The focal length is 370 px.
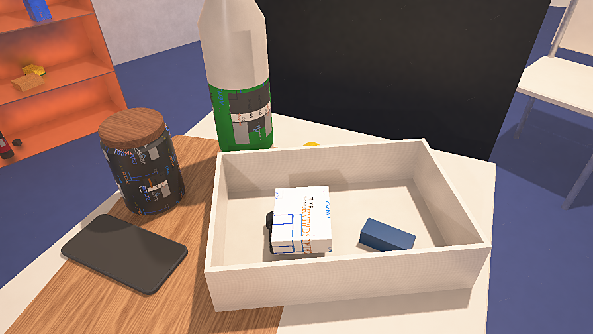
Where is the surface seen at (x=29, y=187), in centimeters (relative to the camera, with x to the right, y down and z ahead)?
(-128.1, 9.7, 179.4)

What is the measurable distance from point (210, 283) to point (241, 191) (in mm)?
202

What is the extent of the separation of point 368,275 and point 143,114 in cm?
35.2

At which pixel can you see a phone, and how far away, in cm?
[126, 253], 47.6 cm

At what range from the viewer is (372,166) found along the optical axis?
564 mm

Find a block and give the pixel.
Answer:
(385, 236)

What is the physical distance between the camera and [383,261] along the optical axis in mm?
391

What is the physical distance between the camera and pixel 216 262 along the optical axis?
1.359ft

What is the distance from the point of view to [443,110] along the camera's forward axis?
2.518ft

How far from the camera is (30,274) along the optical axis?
465 mm

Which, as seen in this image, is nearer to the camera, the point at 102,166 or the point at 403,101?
the point at 403,101

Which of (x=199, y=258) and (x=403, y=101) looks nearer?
(x=199, y=258)

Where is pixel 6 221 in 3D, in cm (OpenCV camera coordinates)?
(-125.9, 23.7, 162.2)

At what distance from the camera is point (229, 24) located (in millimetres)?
451

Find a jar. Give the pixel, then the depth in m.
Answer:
(142, 160), 0.473 m

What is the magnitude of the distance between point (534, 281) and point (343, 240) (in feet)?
3.983

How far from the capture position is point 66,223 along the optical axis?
5.274 feet

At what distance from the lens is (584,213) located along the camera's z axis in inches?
63.32

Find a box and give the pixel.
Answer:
(302, 221)

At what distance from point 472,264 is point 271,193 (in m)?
0.287

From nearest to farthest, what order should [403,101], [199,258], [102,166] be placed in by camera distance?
1. [199,258]
2. [403,101]
3. [102,166]
